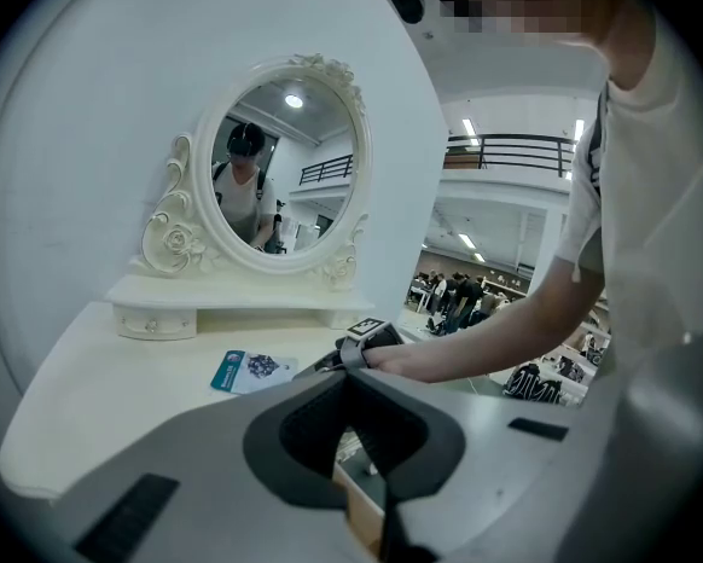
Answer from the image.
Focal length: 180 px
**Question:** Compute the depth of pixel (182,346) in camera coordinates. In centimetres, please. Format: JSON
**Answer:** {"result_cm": 27.0}

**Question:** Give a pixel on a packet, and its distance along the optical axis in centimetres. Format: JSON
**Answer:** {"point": [250, 370], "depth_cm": 29.3}

